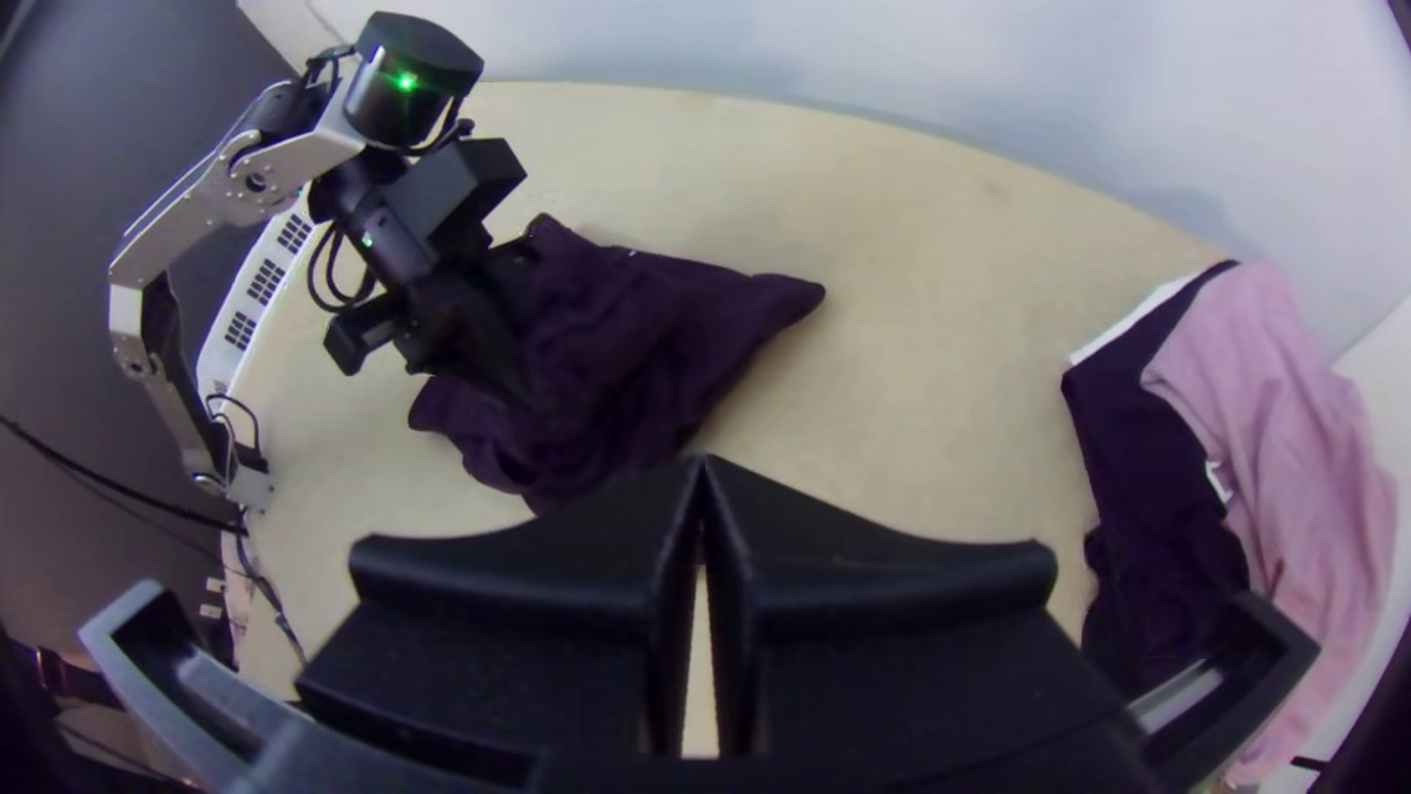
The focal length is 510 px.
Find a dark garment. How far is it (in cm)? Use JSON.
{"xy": [648, 324], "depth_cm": 31.3}
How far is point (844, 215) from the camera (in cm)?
37.7
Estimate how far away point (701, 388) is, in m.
0.313
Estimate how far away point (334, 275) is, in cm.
58.2
